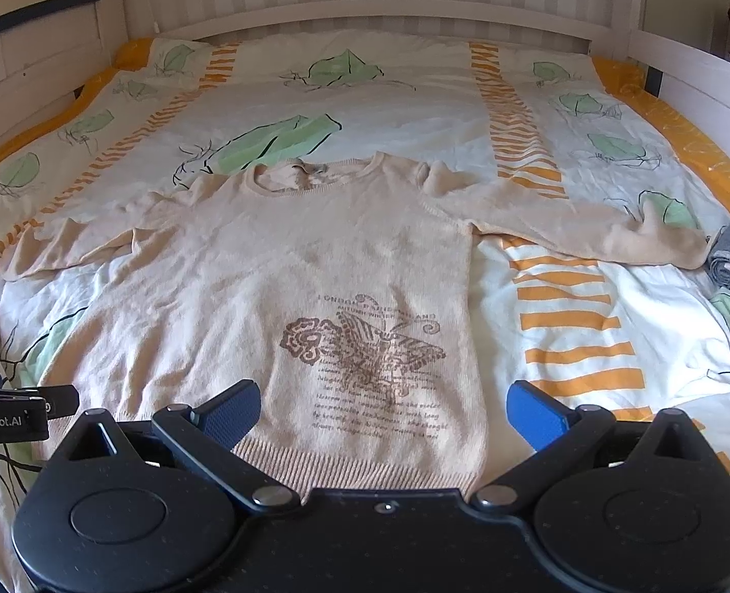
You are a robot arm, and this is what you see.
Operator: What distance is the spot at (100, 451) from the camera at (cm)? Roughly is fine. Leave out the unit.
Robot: 7
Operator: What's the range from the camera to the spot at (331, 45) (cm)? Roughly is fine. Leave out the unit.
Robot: 96
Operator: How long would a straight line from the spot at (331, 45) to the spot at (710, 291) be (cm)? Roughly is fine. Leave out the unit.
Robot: 111
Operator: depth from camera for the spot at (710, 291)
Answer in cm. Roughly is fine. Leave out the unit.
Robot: 27
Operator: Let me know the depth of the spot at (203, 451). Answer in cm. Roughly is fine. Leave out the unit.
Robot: 7
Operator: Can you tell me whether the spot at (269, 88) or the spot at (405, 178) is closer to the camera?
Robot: spot at (405, 178)
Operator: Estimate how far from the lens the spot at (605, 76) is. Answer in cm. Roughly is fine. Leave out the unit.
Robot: 82
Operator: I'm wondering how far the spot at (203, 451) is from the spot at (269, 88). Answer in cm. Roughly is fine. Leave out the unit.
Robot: 101
